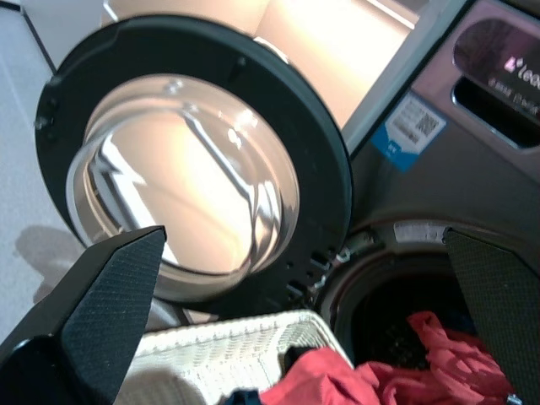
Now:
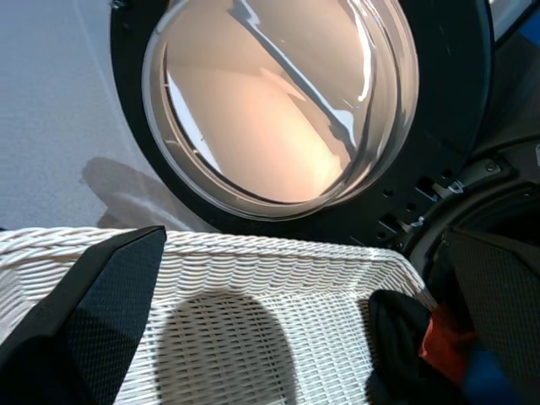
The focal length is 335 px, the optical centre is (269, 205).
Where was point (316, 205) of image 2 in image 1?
[233, 279]
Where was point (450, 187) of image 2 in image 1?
[338, 256]
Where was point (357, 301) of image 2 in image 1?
[277, 359]
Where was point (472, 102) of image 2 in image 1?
[339, 200]
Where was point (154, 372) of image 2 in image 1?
out of view
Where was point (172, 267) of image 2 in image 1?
hidden
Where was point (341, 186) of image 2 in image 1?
[250, 264]
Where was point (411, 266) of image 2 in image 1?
[322, 321]
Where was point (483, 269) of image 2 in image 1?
on the gripper
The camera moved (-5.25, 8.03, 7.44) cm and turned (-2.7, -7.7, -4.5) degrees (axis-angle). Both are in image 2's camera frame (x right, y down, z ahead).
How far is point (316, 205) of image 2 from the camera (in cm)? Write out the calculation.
Match in image 1: (233, 279)
Lens distortion: small
With the camera's turn undone = (233, 279) rotated by (2.7, 7.7, 4.5) degrees = (273, 261)
Parallax in y = 261 - 205 = 56 px
Pixels from centre = 261 - 205 = 56 px
Depth = (focal length · move down - pixels from centre · move ahead) / parallax = (335 · 8.03 - 56 · 7.44) / 56 = (2690.05 - 416.64) / 56 = 2273.41 / 56 = 40.6 cm
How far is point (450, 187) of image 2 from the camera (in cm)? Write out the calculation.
Match in image 1: (338, 256)
Lens distortion: small
With the camera's turn undone = (338, 256) rotated by (2.7, 7.7, 4.5) degrees = (382, 249)
Parallax in x = 382 - 450 = -68 px
Pixels from centre = 382 - 269 = 113 px
Depth = (focal length · move right - pixels from centre · move ahead) / parallax = (335 · (-5.25) - 113 · 7.44) / (-68) = (-1758.75 - 840.72) / (-68) = -2599.47 / (-68) = 38.2 cm
